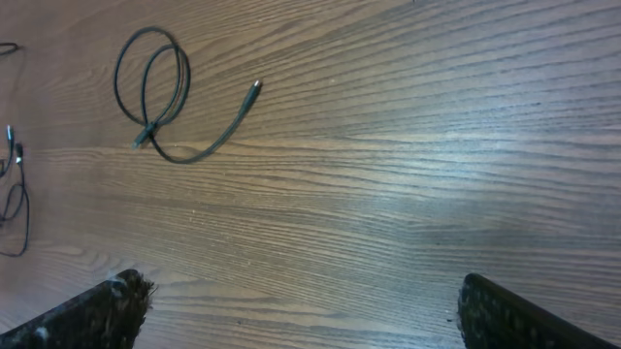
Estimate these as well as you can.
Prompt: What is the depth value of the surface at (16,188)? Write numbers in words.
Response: sixty-one centimetres

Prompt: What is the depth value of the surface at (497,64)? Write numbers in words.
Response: twenty-three centimetres

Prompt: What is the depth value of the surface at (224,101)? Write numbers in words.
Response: thirty-six centimetres

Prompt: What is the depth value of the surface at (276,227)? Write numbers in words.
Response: thirty-two centimetres

